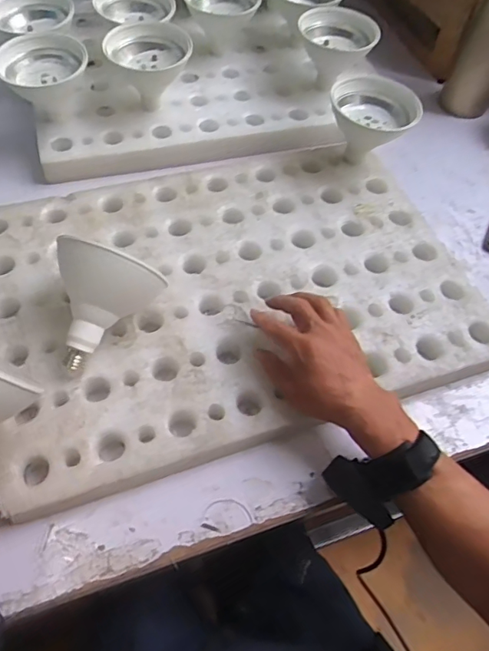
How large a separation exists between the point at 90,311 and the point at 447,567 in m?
0.402

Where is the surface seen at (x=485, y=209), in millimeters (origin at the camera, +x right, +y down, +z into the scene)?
(368, -179, 777)

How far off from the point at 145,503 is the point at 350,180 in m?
0.515

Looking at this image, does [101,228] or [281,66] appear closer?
[101,228]

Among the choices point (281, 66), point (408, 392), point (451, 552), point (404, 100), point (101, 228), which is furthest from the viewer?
point (281, 66)

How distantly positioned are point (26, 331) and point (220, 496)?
0.870 ft

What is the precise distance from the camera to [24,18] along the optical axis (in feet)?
2.385

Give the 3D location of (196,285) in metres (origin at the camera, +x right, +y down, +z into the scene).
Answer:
(-0.057, -0.047, 0.575)

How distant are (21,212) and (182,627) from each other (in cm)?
51.4

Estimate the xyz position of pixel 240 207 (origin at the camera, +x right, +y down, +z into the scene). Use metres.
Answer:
(-0.006, -0.156, 0.655)

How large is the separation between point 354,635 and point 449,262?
0.448 metres

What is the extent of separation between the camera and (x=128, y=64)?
68.6cm

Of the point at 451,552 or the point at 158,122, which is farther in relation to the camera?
the point at 158,122

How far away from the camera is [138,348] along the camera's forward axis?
51.8 cm

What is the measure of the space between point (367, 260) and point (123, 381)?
33.1cm

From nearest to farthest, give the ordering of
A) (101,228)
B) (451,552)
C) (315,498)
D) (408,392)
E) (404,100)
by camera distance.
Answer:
(451,552) < (315,498) < (408,392) < (101,228) < (404,100)

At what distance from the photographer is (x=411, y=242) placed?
65.7 cm

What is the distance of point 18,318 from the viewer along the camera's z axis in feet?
1.726

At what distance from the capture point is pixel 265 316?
20.00 inches

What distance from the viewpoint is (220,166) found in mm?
694

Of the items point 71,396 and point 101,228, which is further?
point 101,228

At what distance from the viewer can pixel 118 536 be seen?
0.453 metres

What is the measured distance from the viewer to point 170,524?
46.3 centimetres
